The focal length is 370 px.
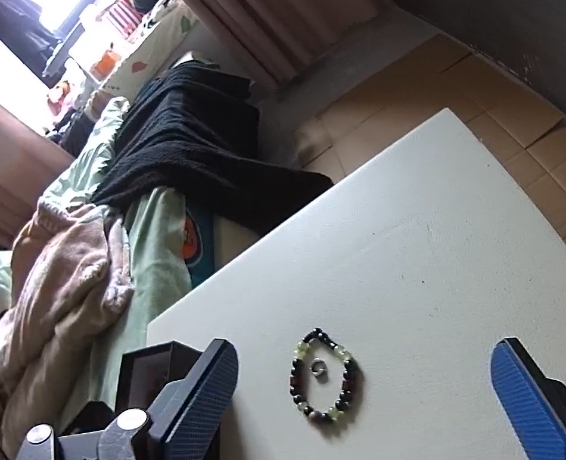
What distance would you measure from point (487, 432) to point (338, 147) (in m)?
1.037

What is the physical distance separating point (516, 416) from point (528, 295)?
124mm

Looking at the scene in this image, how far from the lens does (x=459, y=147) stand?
0.258m

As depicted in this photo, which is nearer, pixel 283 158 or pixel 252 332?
pixel 252 332

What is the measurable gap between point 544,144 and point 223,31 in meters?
1.235

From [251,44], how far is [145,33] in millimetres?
603

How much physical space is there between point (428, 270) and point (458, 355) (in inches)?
2.49

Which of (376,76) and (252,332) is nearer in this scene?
(252,332)

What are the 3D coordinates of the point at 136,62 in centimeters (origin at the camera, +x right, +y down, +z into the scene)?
(-71.2, -75.8, 147.9)

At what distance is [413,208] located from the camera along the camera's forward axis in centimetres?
26.2

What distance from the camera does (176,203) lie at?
28.24 inches

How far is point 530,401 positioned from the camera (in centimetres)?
7.0

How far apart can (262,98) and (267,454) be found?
155.6 centimetres

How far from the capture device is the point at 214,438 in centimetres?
27.8

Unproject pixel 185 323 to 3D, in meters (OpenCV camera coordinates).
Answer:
(-0.112, 0.102, 0.395)

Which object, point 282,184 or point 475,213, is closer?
point 475,213

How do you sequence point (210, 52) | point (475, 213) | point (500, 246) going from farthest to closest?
1. point (210, 52)
2. point (475, 213)
3. point (500, 246)

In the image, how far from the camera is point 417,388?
0.195 metres

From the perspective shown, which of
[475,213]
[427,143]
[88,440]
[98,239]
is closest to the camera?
[88,440]

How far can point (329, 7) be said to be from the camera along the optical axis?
1.334 meters

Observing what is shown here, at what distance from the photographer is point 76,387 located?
0.547m

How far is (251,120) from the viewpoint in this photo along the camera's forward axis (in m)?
1.180

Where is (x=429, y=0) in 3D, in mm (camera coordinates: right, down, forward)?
(444, -783, 990)
